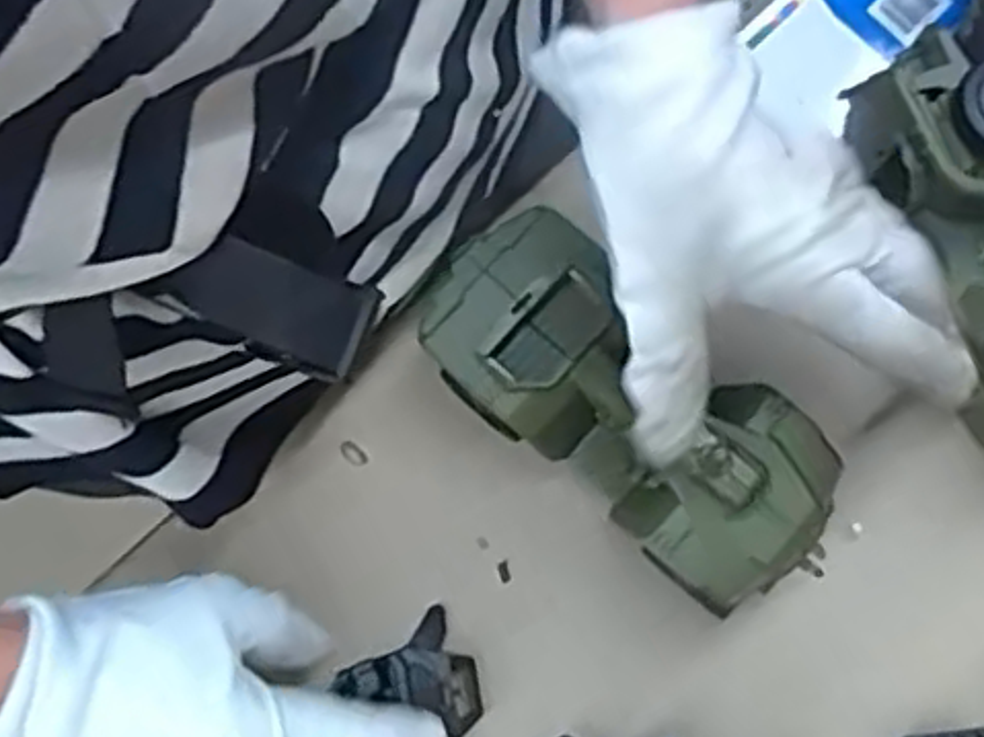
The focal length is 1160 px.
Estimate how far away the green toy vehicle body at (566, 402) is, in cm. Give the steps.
Opposite edges: (449, 257), (821, 574)
Actual size: about 20.1 cm
Size in the image = sqrt((821 - 449)^2 + (574 - 257)^2) = 489 px
Depth = focal length * actual size / size in the image = 1160 * 20.1 / 489 = 47.7 cm
